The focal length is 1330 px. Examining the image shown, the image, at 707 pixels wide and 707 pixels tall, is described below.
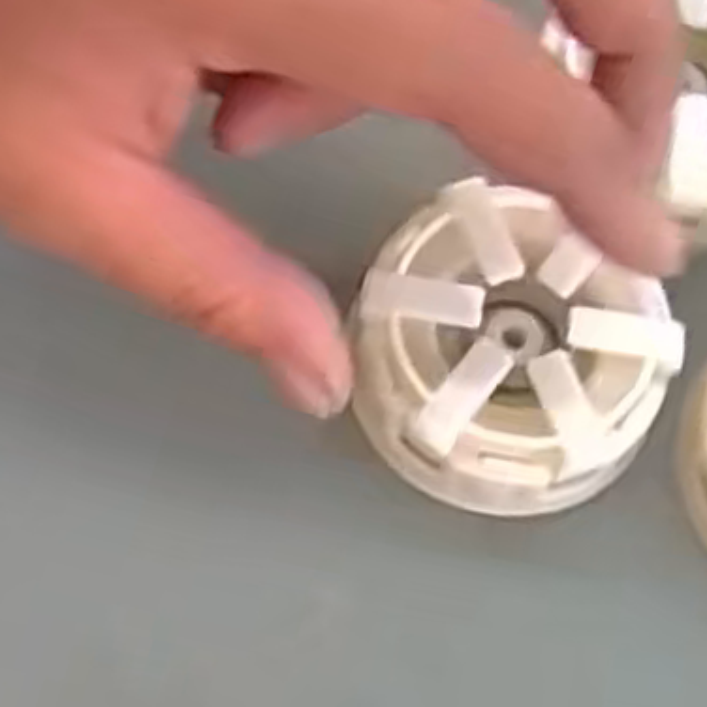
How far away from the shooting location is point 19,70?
0.207 metres

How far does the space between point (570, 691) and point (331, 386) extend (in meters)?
0.084

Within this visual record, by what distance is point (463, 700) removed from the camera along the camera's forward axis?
0.265 metres

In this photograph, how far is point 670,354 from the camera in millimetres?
251

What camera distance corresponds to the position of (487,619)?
26.6cm

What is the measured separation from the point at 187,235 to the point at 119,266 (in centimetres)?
1.4

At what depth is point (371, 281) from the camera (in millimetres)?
253

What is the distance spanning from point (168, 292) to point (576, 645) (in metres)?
0.109

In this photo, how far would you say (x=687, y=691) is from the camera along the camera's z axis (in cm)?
26.4

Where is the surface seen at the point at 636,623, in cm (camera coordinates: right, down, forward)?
(5.7, 5.4, 26.5)

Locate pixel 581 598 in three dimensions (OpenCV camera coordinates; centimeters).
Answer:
(4.6, 4.9, 26.6)

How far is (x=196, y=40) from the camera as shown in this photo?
19.8 cm

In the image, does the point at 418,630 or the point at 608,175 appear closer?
the point at 608,175

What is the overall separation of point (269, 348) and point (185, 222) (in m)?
0.026

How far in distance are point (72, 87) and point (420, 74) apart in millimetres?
55

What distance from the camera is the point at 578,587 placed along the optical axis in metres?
0.265

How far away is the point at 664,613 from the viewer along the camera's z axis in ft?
0.867

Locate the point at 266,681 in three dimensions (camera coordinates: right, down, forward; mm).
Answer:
(-17, 64, 264)

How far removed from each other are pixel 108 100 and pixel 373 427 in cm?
8.5
